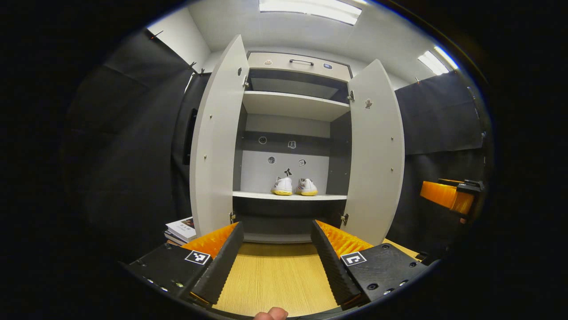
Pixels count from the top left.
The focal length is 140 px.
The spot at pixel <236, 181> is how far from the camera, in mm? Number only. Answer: 610
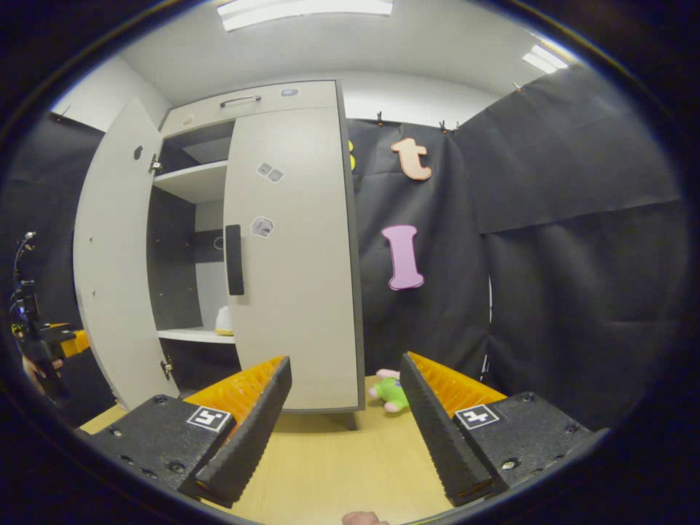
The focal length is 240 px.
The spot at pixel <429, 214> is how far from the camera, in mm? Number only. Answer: 1079
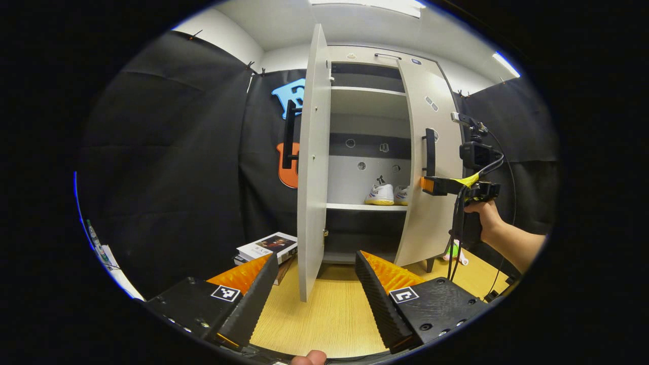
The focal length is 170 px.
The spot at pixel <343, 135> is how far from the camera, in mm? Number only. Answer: 710
